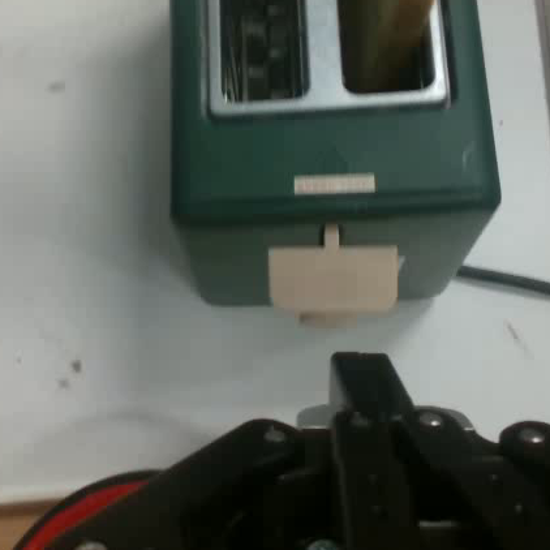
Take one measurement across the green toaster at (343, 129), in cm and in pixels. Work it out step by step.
Real size ≈ 12.2 cm
Edges: (172, 129), (492, 129)
Apparent size = 492 − 172 = 320 px
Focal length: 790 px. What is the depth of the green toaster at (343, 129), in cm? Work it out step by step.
Distance = focal length × real size / apparent size = 790 × 12.2 / 320 = 30.1 cm
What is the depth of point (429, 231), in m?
0.32
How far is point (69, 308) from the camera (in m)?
0.46
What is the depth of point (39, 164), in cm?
48.5
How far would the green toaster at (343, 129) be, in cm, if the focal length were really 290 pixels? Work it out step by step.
Distance = focal length × real size / apparent size = 290 × 12.2 / 320 = 11.1 cm
